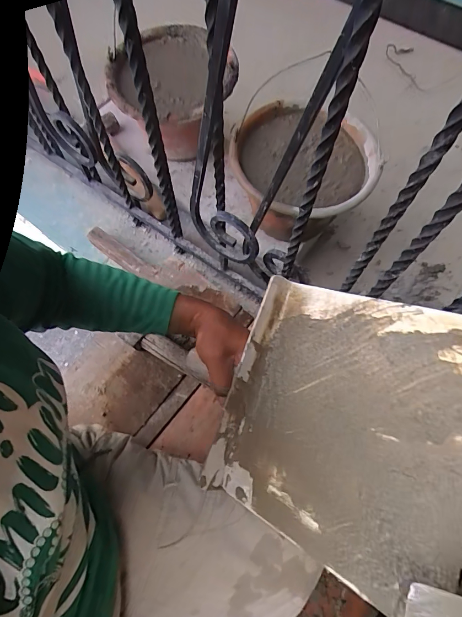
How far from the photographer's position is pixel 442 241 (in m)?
0.805

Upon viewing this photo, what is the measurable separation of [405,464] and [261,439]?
0.147 meters

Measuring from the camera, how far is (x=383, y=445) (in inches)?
12.41

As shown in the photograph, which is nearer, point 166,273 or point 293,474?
point 293,474

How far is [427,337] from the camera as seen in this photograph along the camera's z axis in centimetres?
31.6

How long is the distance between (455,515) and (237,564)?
0.235m

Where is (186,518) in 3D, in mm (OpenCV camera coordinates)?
(-50, 238, 405)

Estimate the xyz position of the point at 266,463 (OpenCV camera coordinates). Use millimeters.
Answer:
(38, 165, 378)

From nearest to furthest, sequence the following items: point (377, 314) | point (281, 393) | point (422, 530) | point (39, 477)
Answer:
point (39, 477)
point (422, 530)
point (377, 314)
point (281, 393)

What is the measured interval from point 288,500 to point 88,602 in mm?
202

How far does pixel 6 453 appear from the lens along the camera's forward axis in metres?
0.239

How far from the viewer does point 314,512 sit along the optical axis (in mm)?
334

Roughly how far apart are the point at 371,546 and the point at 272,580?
0.155 meters

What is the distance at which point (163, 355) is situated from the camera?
22.94 inches

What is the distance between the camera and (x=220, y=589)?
1.265 ft

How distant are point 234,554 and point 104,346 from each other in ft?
1.247

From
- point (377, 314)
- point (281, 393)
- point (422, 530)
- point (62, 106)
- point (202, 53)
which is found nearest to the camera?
point (422, 530)

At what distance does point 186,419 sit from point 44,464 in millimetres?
332

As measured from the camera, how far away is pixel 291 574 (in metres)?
0.395

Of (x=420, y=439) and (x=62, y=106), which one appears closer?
(x=420, y=439)

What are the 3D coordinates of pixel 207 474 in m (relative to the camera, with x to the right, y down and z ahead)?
(-0.025, 0.176, 0.378)

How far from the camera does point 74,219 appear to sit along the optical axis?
0.752 meters
